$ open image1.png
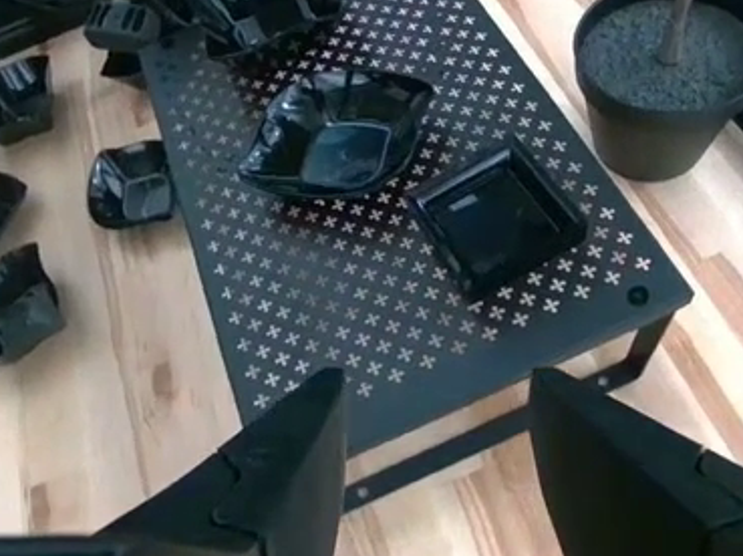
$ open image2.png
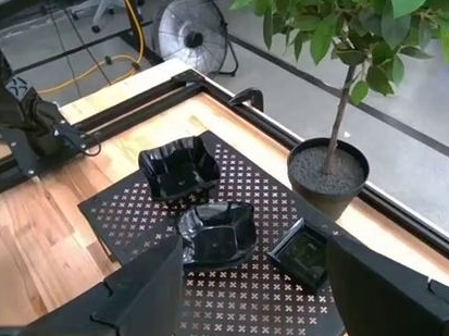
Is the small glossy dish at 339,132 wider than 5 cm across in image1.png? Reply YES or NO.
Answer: YES
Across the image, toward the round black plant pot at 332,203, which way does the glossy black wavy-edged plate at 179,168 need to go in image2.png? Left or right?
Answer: right
